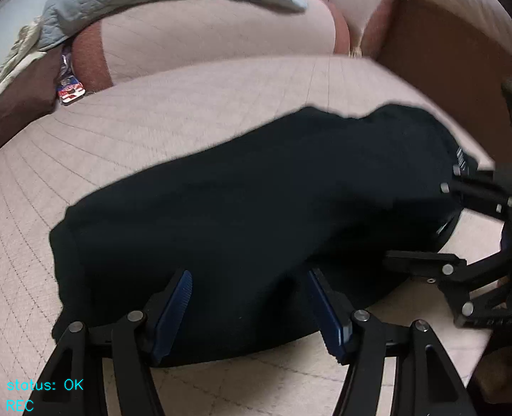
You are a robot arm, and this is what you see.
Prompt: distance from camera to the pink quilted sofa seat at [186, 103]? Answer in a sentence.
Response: Its depth is about 11.0 in.

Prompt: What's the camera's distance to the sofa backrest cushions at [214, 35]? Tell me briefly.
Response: 15.0 in.

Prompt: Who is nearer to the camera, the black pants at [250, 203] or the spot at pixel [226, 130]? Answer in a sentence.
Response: The black pants at [250, 203] are nearer.

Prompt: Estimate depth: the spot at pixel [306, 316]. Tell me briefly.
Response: 5.0 in, roughly.

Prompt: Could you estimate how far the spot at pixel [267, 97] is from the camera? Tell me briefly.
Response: Depth: 11.8 in.

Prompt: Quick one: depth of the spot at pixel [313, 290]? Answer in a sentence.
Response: The depth is 4.0 in.

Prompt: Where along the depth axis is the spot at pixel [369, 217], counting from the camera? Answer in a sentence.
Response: I'd estimate 5.9 in.

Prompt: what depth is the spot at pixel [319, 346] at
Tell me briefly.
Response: Around 4.7 in.

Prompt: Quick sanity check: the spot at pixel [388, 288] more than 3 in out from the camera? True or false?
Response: true

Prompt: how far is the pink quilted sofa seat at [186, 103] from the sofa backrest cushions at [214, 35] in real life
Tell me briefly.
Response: approx 10.6 in

